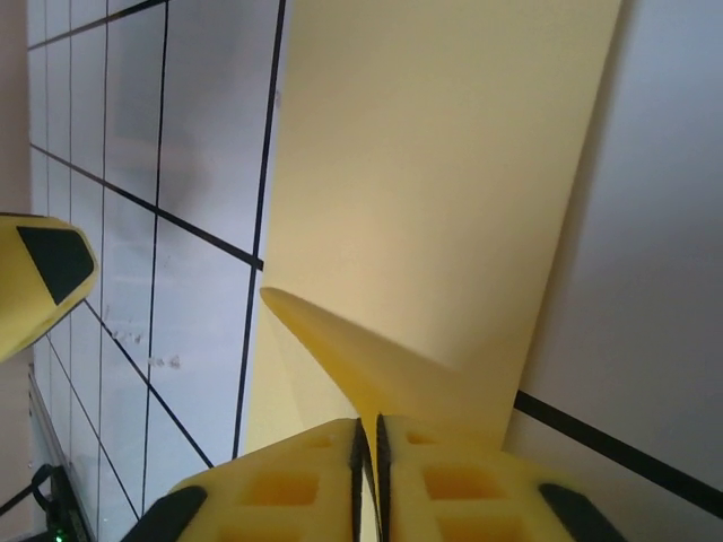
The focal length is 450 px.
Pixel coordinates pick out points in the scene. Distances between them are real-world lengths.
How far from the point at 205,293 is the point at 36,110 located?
16.91 inches

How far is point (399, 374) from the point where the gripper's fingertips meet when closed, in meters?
0.023

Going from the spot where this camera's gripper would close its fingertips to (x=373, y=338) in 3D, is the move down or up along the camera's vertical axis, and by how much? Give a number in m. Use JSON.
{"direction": "up", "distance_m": 0.018}

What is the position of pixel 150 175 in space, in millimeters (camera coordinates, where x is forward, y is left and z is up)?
(234, 111, 53)

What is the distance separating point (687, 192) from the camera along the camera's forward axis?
6.8 centimetres

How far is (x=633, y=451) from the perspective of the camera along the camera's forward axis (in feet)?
0.249

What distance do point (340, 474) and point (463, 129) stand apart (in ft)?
0.239

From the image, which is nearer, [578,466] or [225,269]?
[578,466]

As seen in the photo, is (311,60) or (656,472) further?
(311,60)

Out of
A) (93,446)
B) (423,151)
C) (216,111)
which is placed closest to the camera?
(423,151)

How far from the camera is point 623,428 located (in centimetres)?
7.7

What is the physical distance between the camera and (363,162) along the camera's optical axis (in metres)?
0.119

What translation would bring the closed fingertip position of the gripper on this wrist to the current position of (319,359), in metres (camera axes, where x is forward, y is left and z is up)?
(0.043, 0.015, 0.009)

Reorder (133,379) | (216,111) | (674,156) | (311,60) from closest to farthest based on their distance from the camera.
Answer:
(674,156) < (311,60) < (216,111) < (133,379)

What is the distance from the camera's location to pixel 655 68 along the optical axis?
0.230 ft

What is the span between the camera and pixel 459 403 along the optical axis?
0.101m

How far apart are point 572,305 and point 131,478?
0.309 meters

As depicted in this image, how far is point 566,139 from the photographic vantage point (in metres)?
0.081

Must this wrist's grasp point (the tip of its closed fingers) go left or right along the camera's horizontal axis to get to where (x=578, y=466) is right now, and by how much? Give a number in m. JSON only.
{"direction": "right", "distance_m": 0.039}

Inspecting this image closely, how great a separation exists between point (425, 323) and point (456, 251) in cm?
1.9

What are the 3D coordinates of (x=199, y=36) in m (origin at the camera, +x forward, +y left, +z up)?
(0.184, 0.067, 0.100)

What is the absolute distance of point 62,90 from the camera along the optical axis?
0.374 meters

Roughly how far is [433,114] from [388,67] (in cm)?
2.0

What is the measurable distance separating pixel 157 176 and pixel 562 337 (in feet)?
0.689

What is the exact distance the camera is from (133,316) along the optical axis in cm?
26.8

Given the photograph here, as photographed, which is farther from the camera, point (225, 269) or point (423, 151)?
point (225, 269)

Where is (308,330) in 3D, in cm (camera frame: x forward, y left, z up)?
(13.8, 1.6, -1.7)
